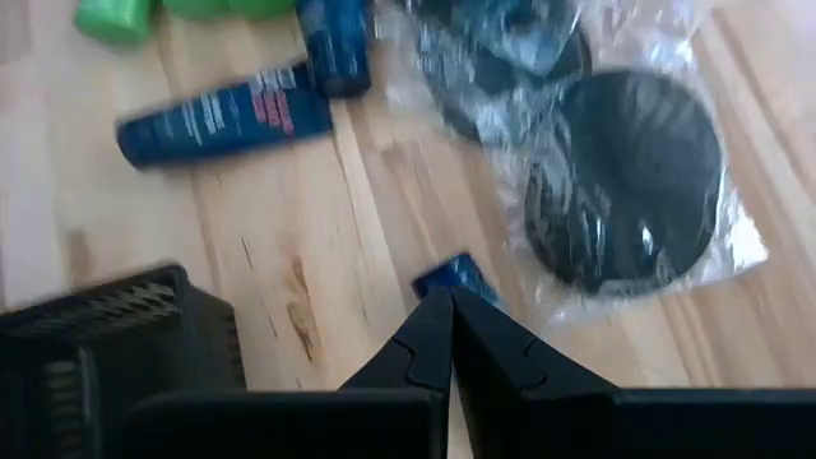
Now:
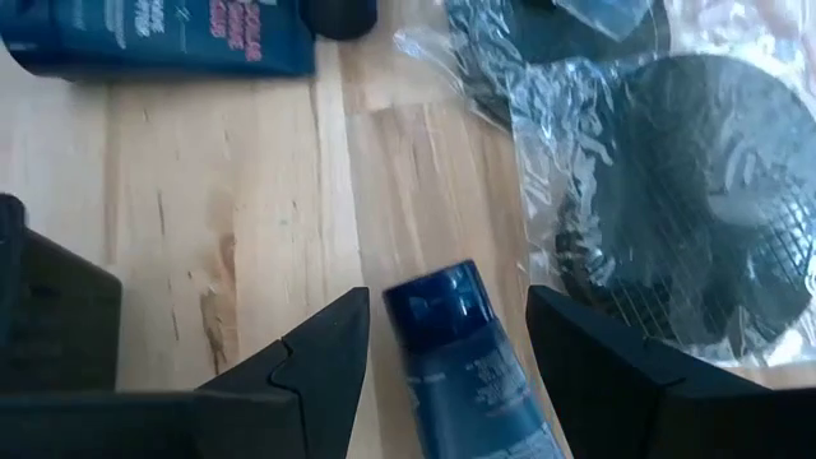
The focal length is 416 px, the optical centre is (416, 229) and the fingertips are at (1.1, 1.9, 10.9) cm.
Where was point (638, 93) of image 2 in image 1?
[569, 108]
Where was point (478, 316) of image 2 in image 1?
[475, 290]
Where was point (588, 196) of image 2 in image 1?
[544, 190]
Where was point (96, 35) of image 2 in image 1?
[182, 140]
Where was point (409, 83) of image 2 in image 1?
[404, 124]
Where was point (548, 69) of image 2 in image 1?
[502, 99]
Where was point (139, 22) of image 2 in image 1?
[208, 124]
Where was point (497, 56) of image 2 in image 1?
[463, 96]
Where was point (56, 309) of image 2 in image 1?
[212, 333]
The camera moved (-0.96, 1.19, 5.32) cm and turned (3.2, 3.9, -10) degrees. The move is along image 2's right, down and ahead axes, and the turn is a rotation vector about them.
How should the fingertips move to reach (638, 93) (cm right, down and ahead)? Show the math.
Same point in image 1: (569, 108)
Lens distortion: small
Without the rotation = (569, 108) rotated by (-3.2, -3.9, 10) degrees = (552, 160)
Parallax in x = 552 - 638 = -86 px
Pixels from centre = 552 - 416 = 136 px
Depth = (focal length · move right - pixels from centre · move ahead) / parallax = (416 · (-0.96) - 136 · 5.32) / (-86) = (-399.36 - 723.52) / (-86) = -1122.88 / (-86) = 13.1 cm
Right of the camera = (x - centre x) · depth / focal length = (638 - 416) · 13.1 / 416 = 7.0 cm
Down from the camera = (y - centre y) · depth / focal length = (93 - 229) · 13.1 / 416 = -4.3 cm
From the fingertips = (right, down, depth) - fingertips = (7.0, -4.3, 13.1) - (1.1, 1.9, 10.9) = (5.9, -6.2, 2.2) cm
Between the fingers? no
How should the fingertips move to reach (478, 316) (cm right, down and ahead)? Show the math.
Same point in image 1: (475, 290)
Lens distortion: small
Without the rotation = (475, 290) rotated by (-3.2, -3.9, 10) degrees = (433, 320)
Parallax in x = 433 - 478 = -45 px
Pixels from centre = 433 - 416 = 17 px
Depth = (focal length · move right - pixels from centre · move ahead) / parallax = (416 · (-0.96) - 17 · 5.32) / (-45) = (-399.36 - 90.44) / (-45) = -489.8 / (-45) = 10.9 cm
Right of the camera = (x - centre x) · depth / focal length = (478 - 416) · 10.9 / 416 = 1.6 cm
Down from the camera = (y - centre y) · depth / focal length = (316 - 229) · 10.9 / 416 = 2.3 cm
From the fingertips = (right, down, depth) - fingertips = (1.6, 2.3, 10.9) - (1.1, 1.9, 10.9) = (0.5, 0.4, 0.0) cm
Between the fingers? yes
